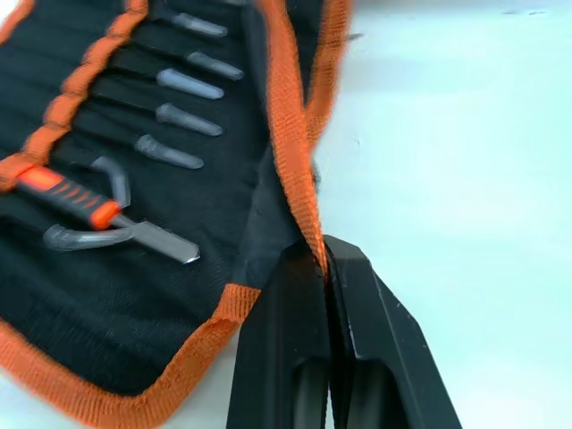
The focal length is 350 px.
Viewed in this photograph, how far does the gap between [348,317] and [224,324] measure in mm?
48

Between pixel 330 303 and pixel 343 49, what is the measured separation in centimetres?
11.4

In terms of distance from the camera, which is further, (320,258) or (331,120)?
(331,120)

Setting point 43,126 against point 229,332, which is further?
point 43,126

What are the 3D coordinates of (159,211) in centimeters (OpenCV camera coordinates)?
(-4.5, -0.1, 12.4)

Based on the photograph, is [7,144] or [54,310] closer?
[54,310]

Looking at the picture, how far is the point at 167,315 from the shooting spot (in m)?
0.106

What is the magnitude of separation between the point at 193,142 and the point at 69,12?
3.67 inches

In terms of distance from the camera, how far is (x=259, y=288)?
0.098 m

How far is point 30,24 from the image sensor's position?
161 mm

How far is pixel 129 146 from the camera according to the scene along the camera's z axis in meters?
0.138

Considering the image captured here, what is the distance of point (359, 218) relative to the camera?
0.114 meters

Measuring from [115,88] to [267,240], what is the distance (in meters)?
0.103

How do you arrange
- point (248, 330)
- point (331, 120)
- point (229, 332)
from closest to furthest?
point (248, 330)
point (229, 332)
point (331, 120)

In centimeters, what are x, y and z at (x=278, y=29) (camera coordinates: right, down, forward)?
(-0.3, -7.3, 13.8)

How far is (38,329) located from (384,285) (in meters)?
0.104

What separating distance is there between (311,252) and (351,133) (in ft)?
0.213

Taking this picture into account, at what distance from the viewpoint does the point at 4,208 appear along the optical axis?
0.124 meters

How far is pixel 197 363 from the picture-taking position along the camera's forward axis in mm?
97

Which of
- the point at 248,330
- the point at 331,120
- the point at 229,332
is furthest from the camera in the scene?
the point at 331,120

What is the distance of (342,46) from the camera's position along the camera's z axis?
14.3 centimetres

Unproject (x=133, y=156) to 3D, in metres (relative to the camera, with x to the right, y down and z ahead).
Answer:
(-0.059, -0.022, 0.136)

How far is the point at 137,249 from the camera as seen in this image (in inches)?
4.65
